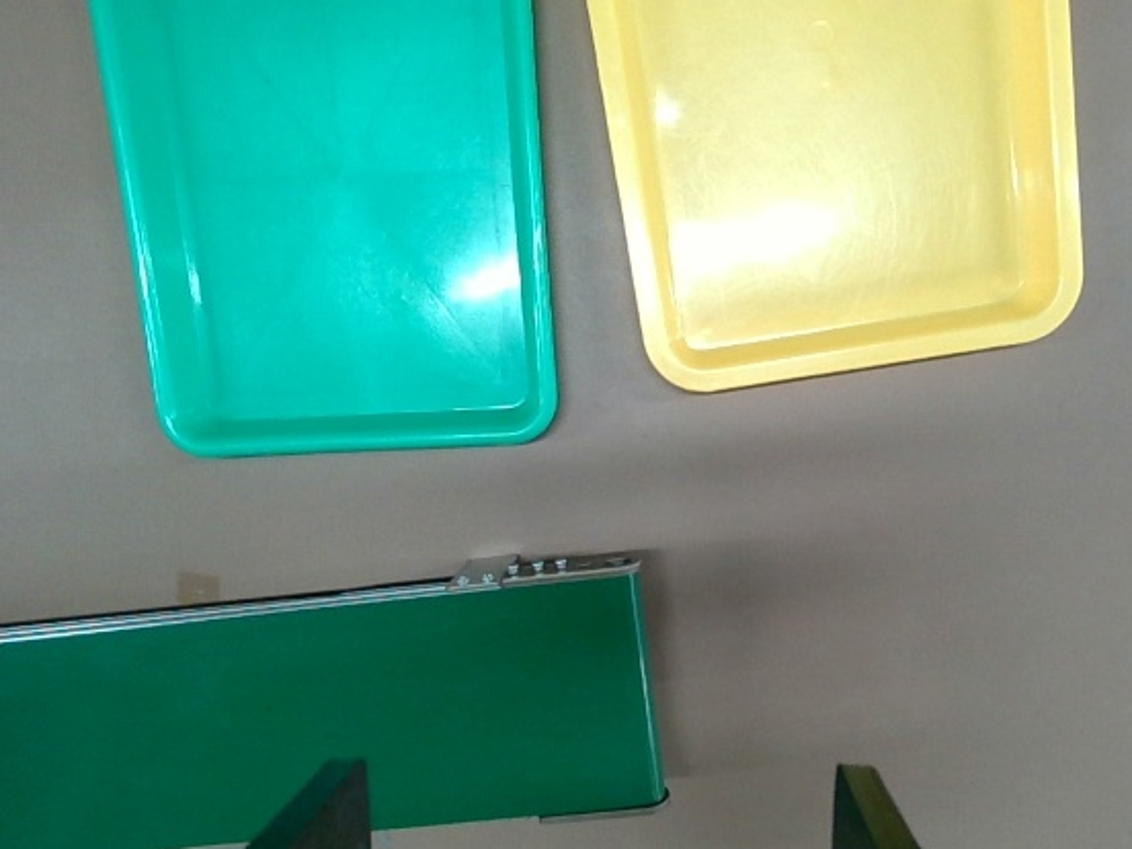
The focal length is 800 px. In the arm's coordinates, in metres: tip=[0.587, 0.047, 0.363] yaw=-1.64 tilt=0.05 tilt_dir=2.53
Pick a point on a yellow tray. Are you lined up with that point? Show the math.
Yellow tray: at (850, 189)
Where the gripper would land: (653, 498)
Error right in the image ≈ 0.124 m
Error up in the image ≈ 0.194 m
Image right, in the arm's axes = (cos(yaw), sin(yaw)) = (cos(-1.64), sin(-1.64)) = (-0.069, -0.998)
Image up, in the arm's axes = (-sin(yaw), cos(yaw)) = (0.998, -0.069)
Move = error right × image right + error up × image up = 0.124 × (-0.069, -0.998) + 0.194 × (0.998, -0.069) = (0.185, -0.137) m
Goal = tip + move = (0.587, 0.047) + (0.185, -0.137) = (0.772, -0.090) m
Length of the move = √(0.185² + (-0.137)²) = 0.230 m
Lined up (within 0.02 m)? 0.230 ≥ 0.02, so no
